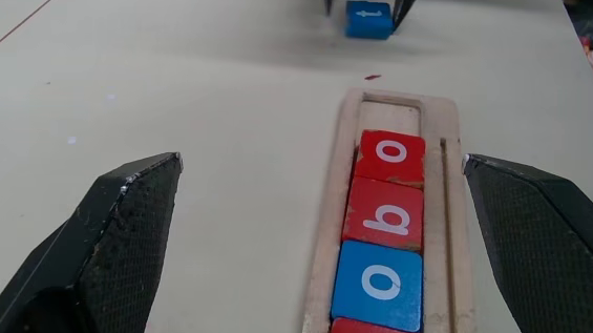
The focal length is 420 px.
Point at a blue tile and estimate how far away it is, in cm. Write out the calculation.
Location: (380, 278)
Opposite edges: (336, 278), (421, 293)
Span in the image = √((421 − 336)² + (293 − 278)²) = 86 px
Actual span ≈ 2.9 cm
Distance from the camera = focal length × actual span ÷ span in the image = 420 × 2.9 ÷ 86 = 14.2 cm
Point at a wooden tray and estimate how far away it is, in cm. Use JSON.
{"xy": [426, 116], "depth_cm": 21.2}
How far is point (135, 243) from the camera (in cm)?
7.5
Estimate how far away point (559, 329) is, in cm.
6.8
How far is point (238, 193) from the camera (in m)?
0.189
